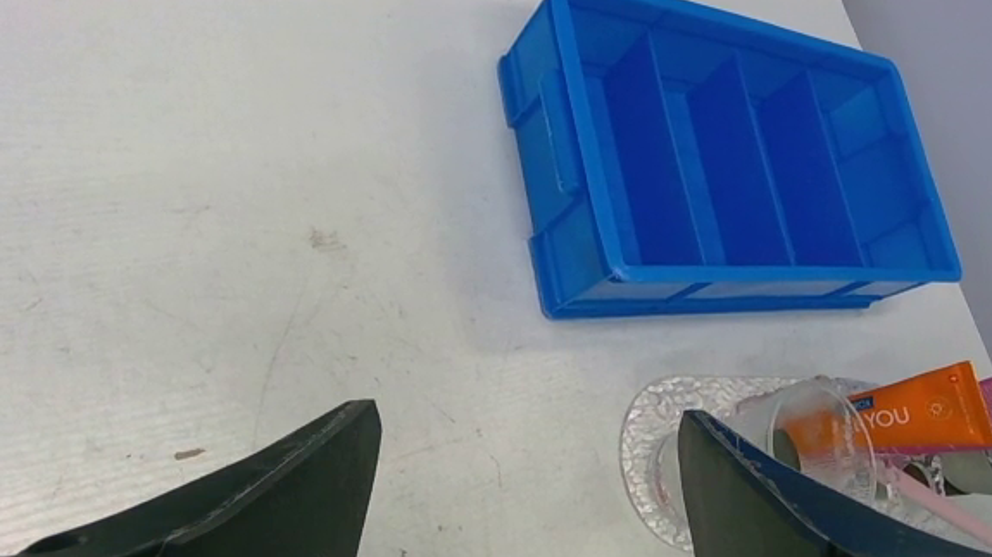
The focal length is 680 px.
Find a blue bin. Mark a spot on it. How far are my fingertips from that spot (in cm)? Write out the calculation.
Where the fingertips would meet: at (525, 422), depth ≈ 14.9 cm
Blue bin: at (722, 162), depth ≈ 51.4 cm
Ahead = object depth - fingertip depth = 51.4 - 14.9 = 36.5 cm
Right of the fingertips ≈ 13.7 cm
Down from the fingertips ≈ -15.5 cm
Distance = sqrt(ahead^2 + right^2 + down^2) = sqrt(36.5^2 + 13.7^2 + (-15.5)^2) = 42.0 cm
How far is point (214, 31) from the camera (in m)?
0.371
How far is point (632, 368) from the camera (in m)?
0.452
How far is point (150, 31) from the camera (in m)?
0.354
